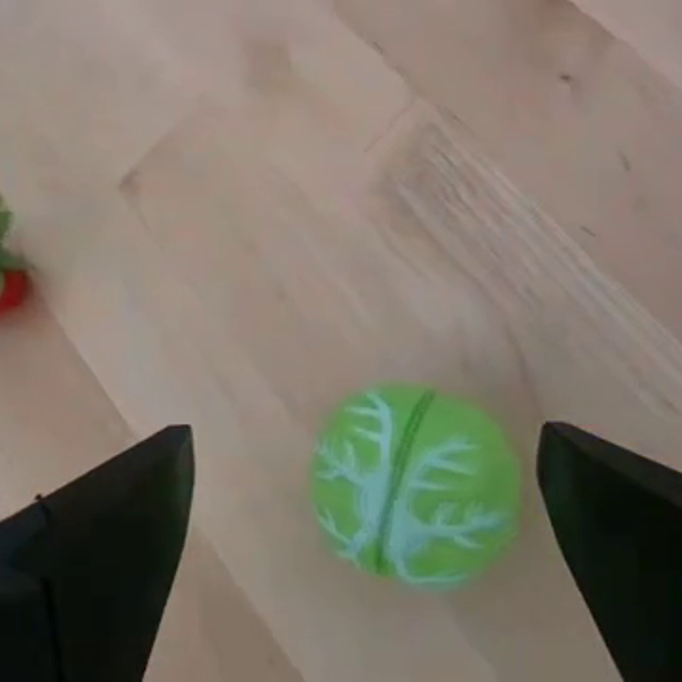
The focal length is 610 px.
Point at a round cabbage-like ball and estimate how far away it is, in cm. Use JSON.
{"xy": [417, 482], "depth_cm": 13.6}
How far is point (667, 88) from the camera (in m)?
0.167
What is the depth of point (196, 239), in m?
0.206
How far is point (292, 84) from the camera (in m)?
0.201
